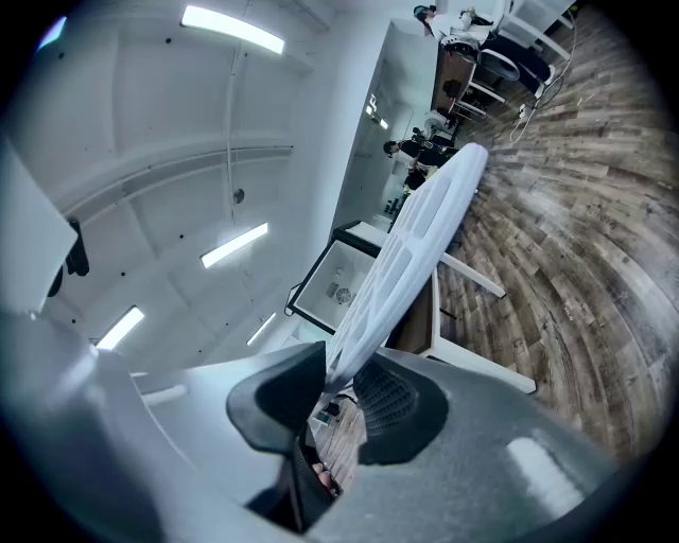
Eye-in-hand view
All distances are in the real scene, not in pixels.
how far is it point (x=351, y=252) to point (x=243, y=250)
3.085 metres
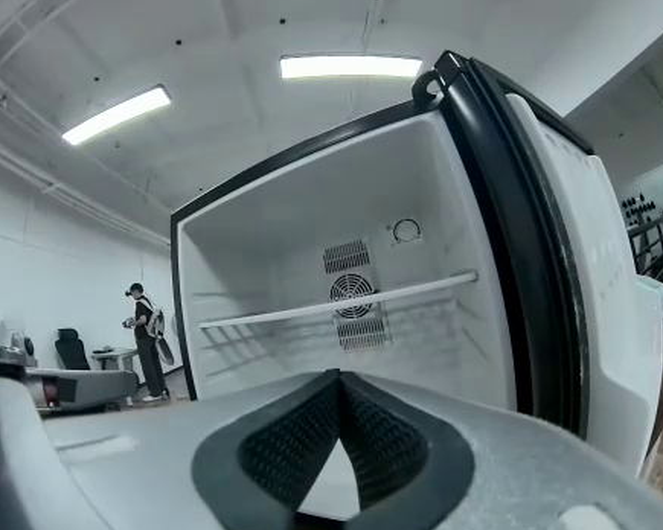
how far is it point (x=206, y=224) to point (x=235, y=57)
2.747 metres
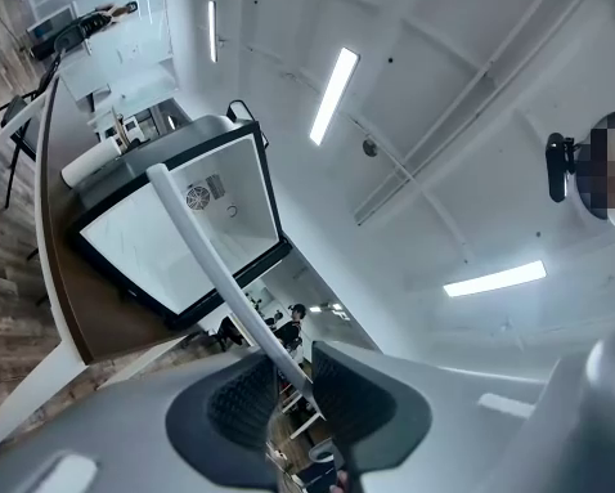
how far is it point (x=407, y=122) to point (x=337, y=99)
0.933 metres
